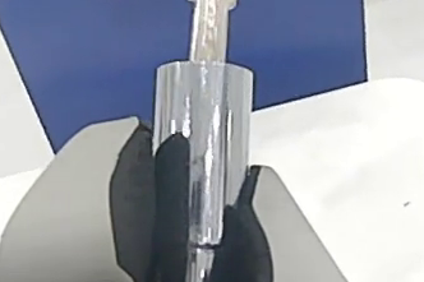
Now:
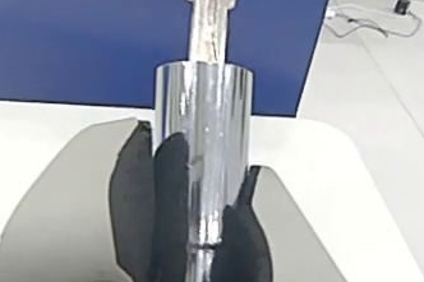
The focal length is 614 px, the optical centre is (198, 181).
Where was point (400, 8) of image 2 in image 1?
out of view
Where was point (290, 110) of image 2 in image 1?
[360, 76]
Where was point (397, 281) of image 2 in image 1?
out of view
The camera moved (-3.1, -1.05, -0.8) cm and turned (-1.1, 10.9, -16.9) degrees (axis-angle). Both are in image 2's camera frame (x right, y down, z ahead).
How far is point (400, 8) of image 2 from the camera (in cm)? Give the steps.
In image 1: out of view, so can't triangulate
Depth ~ 263.2 cm
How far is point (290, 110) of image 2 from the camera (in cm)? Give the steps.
In image 1: (360, 76)
Lens distortion: small
Without the rotation = (360, 76) rotated by (1.1, -10.9, 16.9) degrees = (266, 101)
Disparity in x = 266 - 290 = -24 px
Pixels from centre = 266 - 198 = 68 px
Depth = (focal length * move right - pixels from centre * move ahead) / disparity = (614 * (-3.1) - 68 * (-0.8)) / (-24) = (-1903.4 - (-54.4)) / (-24) = -1849 / (-24) = 77.0 cm
